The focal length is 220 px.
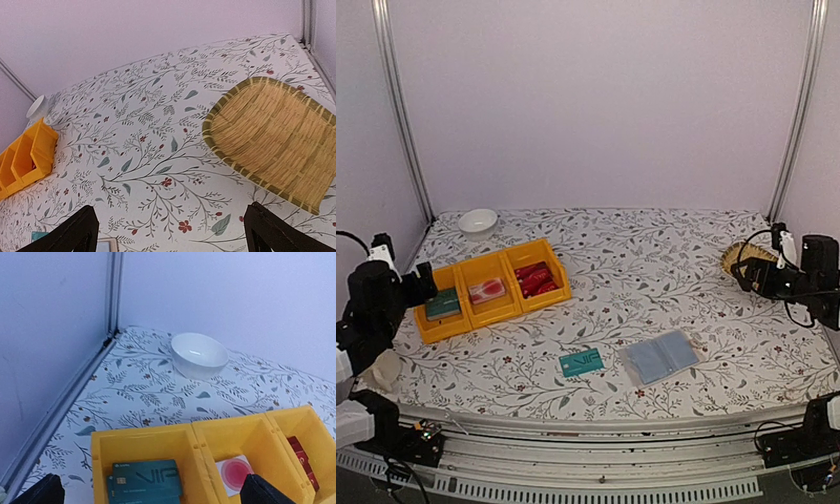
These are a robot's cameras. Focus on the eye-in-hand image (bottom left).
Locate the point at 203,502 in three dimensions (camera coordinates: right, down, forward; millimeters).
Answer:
(39, 129, 202)

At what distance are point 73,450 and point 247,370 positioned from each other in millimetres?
425

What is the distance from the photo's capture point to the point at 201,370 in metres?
0.397

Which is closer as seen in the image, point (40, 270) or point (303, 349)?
point (40, 270)

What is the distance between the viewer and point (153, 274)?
492 millimetres

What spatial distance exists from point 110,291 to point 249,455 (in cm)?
48.0

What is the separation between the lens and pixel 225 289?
1.598 ft

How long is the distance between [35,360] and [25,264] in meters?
0.152

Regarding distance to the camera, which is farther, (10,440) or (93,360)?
(93,360)

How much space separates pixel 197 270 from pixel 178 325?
0.155 m

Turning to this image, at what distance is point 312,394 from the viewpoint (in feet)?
1.629

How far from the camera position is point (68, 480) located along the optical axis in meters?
0.248

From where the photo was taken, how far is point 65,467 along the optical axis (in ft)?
0.854

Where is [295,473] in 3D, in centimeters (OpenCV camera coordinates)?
(16.4, 12.0, 22.6)

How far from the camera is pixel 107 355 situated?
1.523ft

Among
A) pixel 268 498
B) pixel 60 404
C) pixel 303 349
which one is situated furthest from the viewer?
pixel 303 349

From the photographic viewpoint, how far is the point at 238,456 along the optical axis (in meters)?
0.306

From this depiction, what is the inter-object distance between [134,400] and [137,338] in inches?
8.26

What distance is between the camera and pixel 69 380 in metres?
0.434

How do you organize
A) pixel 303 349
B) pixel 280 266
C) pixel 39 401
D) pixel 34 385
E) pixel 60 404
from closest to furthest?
pixel 34 385
pixel 39 401
pixel 60 404
pixel 280 266
pixel 303 349

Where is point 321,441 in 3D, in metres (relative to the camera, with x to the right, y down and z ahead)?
(0.261, 0.105, 0.297)

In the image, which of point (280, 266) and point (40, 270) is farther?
point (280, 266)

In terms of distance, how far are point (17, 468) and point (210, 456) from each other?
0.293 metres
